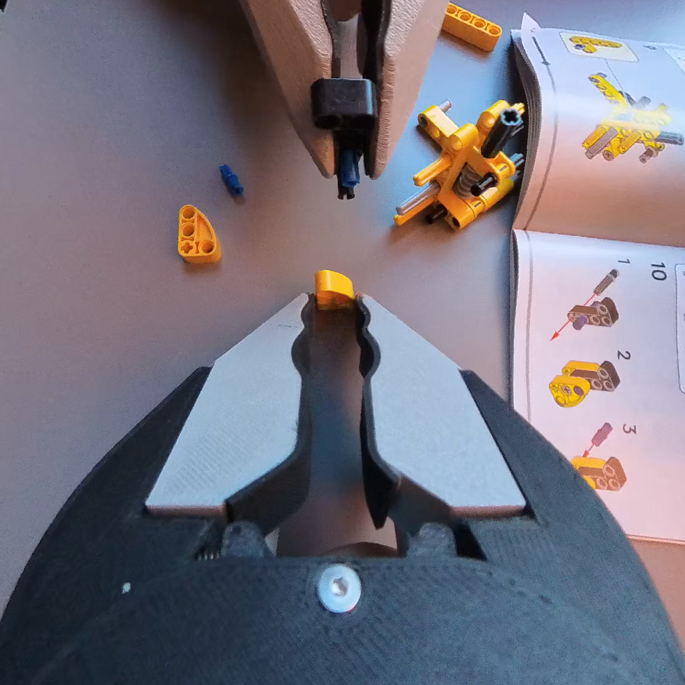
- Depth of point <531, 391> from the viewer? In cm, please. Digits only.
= 14.9
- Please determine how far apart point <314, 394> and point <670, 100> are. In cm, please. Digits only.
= 19.1
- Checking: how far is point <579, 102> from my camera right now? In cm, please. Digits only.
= 15.0
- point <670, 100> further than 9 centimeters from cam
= Yep
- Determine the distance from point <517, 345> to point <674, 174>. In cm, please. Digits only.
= 9.3
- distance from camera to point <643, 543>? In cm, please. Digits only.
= 14.0
